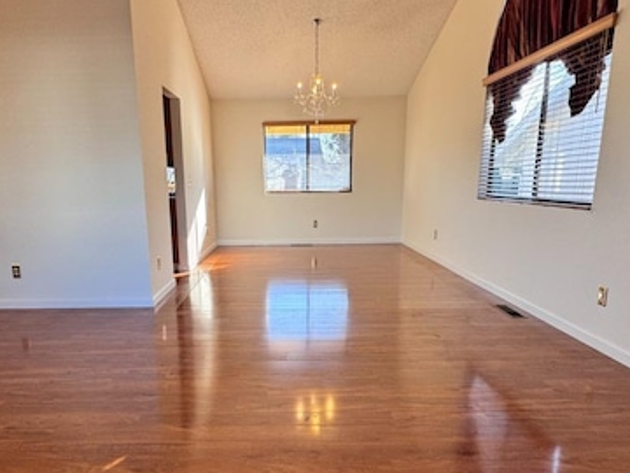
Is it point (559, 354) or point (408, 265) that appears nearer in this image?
point (559, 354)

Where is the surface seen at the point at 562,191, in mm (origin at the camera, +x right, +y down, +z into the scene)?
(1745, -288, 3359)

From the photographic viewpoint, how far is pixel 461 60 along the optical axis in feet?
17.7

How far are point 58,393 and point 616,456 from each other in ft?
8.16

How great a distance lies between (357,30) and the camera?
593 centimetres

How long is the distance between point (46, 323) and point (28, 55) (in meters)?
2.11

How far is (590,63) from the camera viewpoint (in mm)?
3111

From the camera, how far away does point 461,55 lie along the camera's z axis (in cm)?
539

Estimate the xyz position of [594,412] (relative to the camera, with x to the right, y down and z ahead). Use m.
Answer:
(1.25, 0.82, 2.04)

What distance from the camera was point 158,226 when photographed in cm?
397

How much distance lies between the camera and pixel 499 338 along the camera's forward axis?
118 inches

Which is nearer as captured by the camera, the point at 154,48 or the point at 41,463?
the point at 41,463

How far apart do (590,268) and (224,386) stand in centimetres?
241

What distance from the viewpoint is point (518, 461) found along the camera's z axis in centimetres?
164

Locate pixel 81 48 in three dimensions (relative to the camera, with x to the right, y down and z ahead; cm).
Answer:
(-185, -144, 338)

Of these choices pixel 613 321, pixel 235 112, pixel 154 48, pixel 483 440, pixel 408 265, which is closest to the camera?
pixel 483 440

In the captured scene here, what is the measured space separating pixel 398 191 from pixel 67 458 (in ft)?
23.2

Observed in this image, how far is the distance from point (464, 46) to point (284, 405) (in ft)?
15.5

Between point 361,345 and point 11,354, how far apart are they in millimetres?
2246

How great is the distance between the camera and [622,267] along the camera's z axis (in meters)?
2.67

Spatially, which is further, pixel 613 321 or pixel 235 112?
pixel 235 112

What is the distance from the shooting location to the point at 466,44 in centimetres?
524

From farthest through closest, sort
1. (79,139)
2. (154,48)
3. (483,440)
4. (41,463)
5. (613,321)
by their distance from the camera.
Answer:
(154,48), (79,139), (613,321), (483,440), (41,463)
